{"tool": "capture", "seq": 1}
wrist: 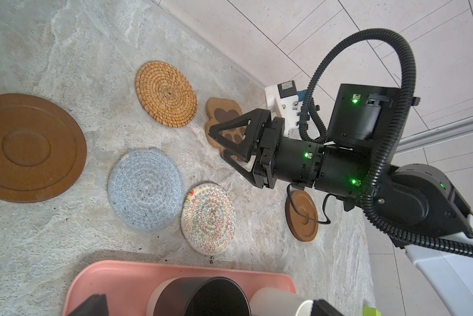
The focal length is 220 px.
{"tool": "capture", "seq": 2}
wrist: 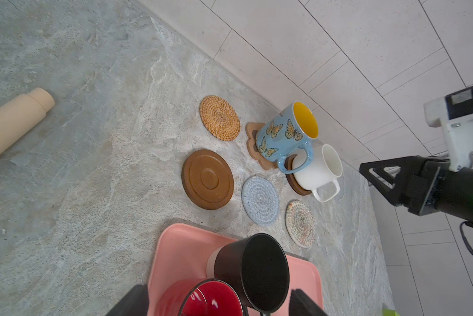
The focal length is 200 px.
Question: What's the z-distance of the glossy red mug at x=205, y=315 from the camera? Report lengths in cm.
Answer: I'd say 29.2 cm.

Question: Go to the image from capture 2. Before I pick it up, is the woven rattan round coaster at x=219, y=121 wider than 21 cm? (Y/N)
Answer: N

